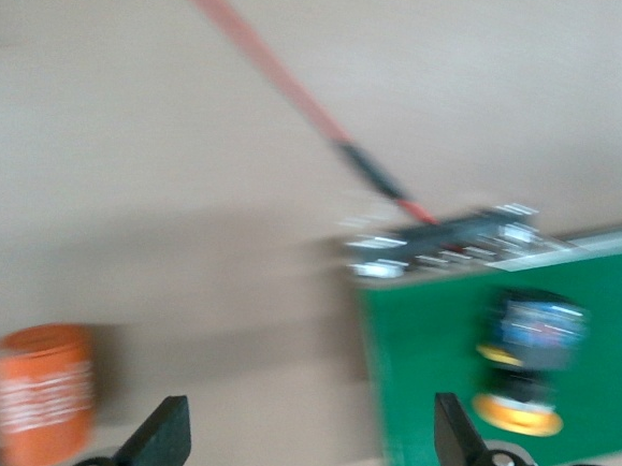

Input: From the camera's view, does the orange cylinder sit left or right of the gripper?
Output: Left
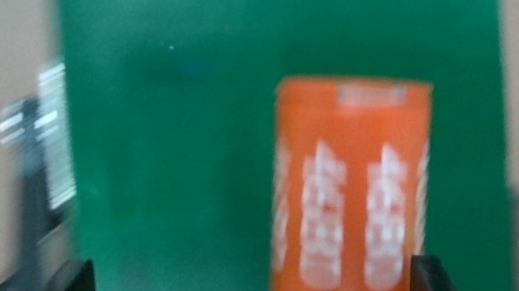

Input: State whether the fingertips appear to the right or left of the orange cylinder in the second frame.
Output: Left
